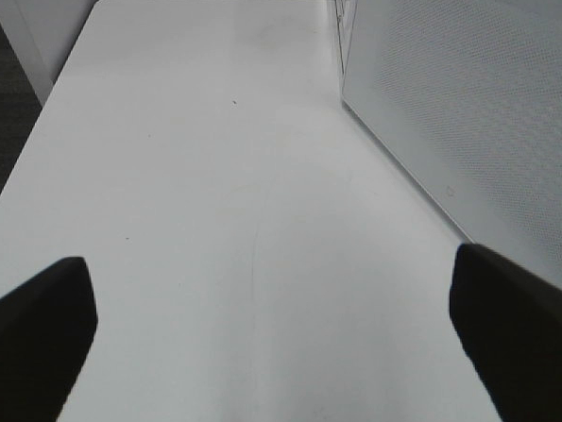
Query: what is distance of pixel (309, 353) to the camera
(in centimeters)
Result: 36.9 cm
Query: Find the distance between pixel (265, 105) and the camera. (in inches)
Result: 21.3 in
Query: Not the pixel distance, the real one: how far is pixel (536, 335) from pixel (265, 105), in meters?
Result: 0.479 m
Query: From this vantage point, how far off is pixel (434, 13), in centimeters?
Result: 36.1 cm
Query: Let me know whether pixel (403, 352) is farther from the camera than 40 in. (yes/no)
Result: no
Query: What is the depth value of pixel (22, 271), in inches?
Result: 16.0 in
